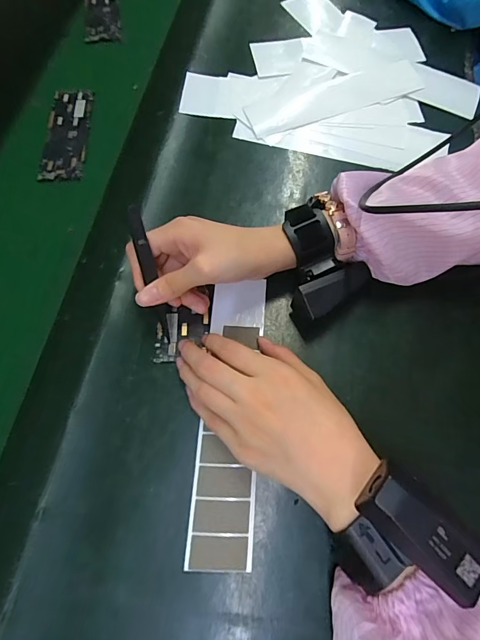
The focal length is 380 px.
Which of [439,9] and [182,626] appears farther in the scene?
[439,9]

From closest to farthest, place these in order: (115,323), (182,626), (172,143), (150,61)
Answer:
(182,626), (115,323), (172,143), (150,61)

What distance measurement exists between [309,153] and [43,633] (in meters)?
0.44

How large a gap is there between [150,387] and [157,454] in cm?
5.0

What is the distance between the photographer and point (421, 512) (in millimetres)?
206

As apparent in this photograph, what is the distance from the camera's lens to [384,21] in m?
0.43

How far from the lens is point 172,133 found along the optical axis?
39.9cm

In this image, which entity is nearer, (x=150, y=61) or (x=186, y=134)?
(x=186, y=134)

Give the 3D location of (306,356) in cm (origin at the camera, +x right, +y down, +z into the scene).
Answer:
(5.9, 3.0, 33.1)

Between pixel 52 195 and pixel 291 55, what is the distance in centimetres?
31.9

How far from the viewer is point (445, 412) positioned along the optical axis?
12.38 inches

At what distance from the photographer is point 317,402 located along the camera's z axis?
272mm

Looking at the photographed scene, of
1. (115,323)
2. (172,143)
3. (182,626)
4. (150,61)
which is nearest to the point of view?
(182,626)

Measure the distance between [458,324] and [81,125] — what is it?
440mm

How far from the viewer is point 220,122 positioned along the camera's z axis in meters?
0.40

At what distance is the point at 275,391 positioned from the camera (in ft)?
0.90

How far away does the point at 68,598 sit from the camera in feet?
0.96

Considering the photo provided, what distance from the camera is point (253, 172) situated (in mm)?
385

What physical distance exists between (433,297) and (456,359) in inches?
2.29

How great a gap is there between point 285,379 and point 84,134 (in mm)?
342

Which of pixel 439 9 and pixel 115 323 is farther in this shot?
pixel 439 9

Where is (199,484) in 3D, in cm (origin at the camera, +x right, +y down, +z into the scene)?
(-2.8, 11.9, 30.9)

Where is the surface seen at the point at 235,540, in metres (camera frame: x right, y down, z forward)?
(-0.001, 0.153, 0.299)
